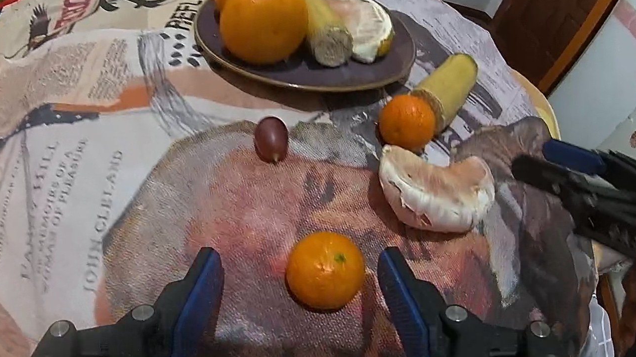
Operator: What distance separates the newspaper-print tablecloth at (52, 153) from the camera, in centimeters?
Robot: About 13.5cm from the camera.
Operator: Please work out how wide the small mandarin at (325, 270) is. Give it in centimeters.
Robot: Looks like 3.3cm.
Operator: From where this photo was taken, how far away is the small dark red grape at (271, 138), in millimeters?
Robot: 168mm from the camera.
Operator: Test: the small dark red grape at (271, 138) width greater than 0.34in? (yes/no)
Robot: yes
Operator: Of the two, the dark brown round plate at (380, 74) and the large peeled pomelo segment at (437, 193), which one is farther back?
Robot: The dark brown round plate, it's more distant.
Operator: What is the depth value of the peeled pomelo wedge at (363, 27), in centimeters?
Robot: That's 24.1cm.
